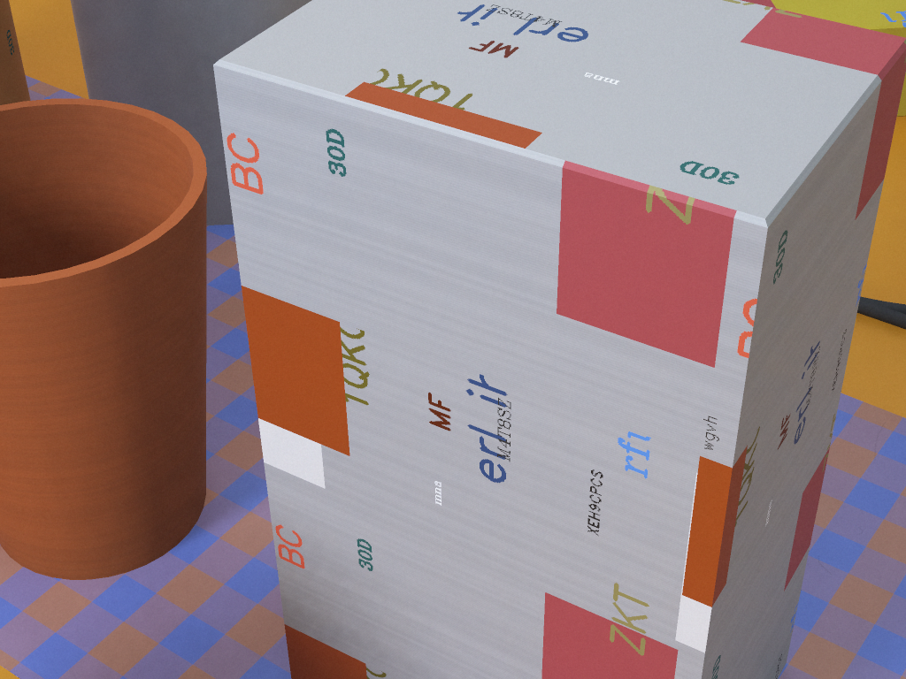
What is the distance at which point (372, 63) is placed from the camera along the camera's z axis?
233mm

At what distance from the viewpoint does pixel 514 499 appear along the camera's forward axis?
0.833ft

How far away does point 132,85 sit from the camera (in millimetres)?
460

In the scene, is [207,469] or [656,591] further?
[207,469]

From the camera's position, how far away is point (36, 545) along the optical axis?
1.156ft

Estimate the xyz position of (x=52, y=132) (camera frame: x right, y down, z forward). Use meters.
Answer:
(-0.099, -0.051, 0.353)

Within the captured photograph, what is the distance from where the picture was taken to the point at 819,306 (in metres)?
0.24

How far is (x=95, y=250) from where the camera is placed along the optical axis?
14.58 inches

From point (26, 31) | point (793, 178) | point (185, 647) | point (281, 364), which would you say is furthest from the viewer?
point (26, 31)

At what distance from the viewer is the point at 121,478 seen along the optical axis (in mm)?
339

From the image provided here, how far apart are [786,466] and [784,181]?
74mm

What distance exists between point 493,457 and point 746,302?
0.06 m

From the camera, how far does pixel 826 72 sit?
22.8cm

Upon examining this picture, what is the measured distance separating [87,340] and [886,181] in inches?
12.18

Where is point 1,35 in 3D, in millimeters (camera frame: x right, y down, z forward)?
(-160, -108, 508)

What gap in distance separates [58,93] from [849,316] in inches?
15.14

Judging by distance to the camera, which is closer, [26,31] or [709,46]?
[709,46]

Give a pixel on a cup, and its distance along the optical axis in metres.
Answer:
(100,336), 0.307 metres
